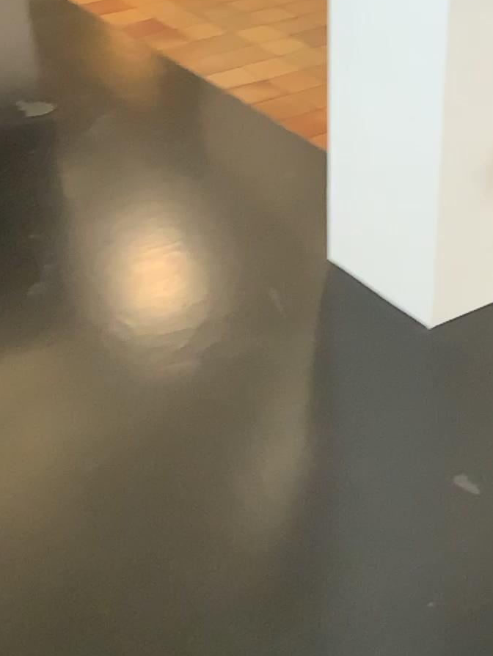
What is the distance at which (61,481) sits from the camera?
3513 millimetres

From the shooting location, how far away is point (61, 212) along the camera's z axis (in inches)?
192

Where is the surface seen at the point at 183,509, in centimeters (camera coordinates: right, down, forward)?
(-18, 51, 340)

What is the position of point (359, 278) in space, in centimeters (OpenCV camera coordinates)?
(42, -19, 436)

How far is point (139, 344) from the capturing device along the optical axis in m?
4.10

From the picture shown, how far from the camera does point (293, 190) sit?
4.95m

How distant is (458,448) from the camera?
11.7 feet

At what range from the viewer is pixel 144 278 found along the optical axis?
14.6ft

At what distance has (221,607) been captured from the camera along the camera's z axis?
3.09 meters

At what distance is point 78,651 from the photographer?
2992 millimetres

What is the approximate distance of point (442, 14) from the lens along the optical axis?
137 inches
